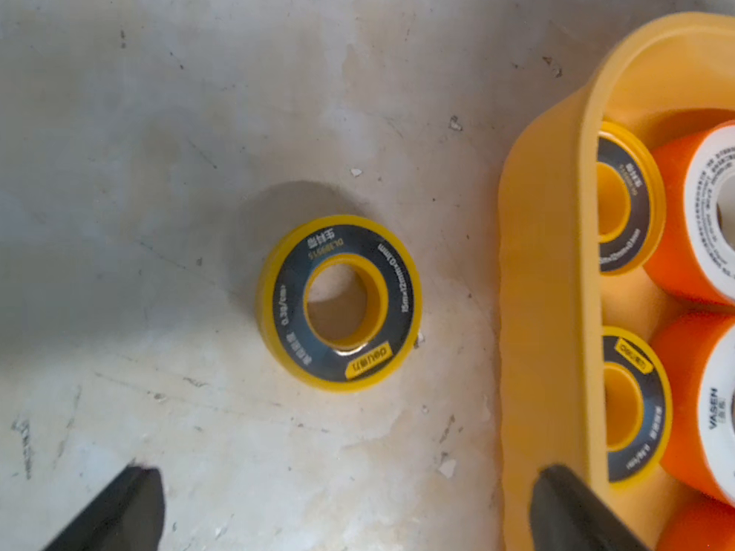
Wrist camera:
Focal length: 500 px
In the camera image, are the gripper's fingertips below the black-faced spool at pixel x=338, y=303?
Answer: Yes.
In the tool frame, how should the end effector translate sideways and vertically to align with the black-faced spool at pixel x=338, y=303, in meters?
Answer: Left: 0.008 m; down: 0.023 m.
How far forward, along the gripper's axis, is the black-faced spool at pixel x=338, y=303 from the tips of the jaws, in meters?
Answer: 0.084 m.
